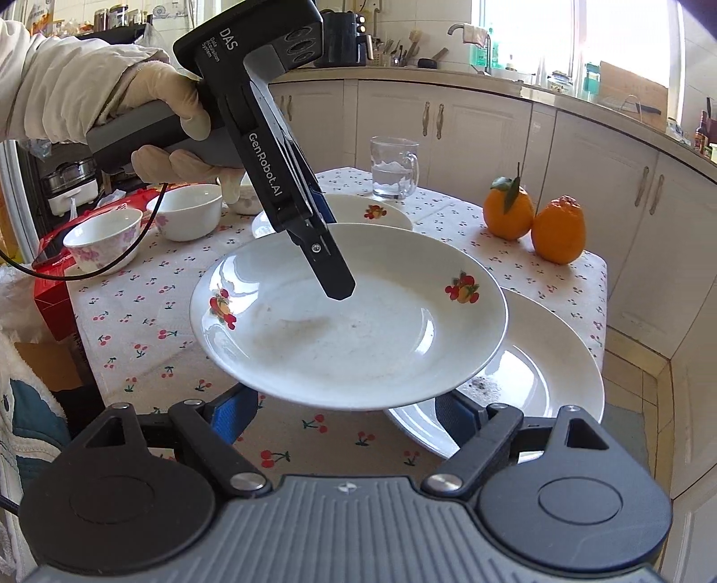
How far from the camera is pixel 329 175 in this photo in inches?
25.21

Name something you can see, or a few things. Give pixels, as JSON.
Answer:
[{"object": "red box", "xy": [49, 287]}, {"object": "glass mug", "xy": [395, 175]}]

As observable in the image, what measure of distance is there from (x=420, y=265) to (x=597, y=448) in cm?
15.3

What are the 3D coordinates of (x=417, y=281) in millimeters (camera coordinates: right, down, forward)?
(43, -16, 200)

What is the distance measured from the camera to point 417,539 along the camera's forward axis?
4.3 cm

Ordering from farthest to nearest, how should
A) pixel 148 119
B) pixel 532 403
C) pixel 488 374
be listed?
pixel 488 374
pixel 532 403
pixel 148 119

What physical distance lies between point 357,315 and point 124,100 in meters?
0.224

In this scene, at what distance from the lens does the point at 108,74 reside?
5.91 inches

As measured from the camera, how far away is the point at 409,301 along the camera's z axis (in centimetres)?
19.2

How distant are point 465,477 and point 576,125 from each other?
1192mm

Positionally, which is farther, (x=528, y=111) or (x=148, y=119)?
(x=528, y=111)

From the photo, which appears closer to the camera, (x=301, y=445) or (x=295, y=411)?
(x=301, y=445)

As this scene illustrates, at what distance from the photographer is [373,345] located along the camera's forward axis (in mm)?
166

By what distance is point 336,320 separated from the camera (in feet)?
0.586

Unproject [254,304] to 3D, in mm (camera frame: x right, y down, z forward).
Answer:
(-51, -2, 178)

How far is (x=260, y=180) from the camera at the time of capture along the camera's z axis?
0.142 metres

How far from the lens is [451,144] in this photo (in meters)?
1.118

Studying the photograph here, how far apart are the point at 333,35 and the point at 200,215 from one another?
1398 mm
